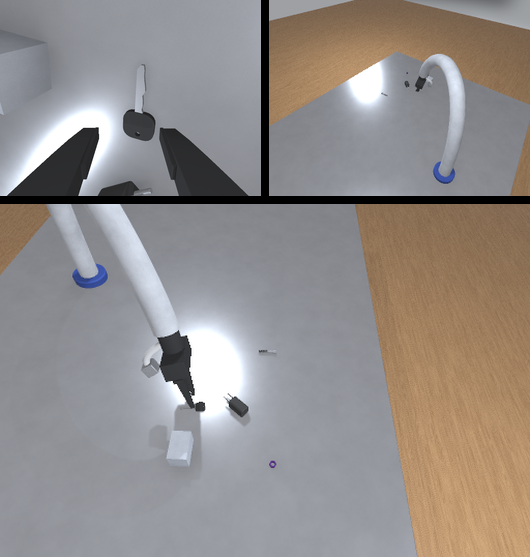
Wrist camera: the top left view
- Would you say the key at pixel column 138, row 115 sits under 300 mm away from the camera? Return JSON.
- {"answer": true}
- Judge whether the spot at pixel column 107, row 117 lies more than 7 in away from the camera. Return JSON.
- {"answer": false}
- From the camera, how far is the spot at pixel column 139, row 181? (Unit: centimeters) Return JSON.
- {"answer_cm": 15.9}
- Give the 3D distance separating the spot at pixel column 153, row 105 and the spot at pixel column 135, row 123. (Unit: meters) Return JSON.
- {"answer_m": 0.020}
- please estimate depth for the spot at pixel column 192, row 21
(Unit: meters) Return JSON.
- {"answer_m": 0.088}
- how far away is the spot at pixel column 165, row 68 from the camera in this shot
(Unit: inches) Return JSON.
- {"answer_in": 4.1}
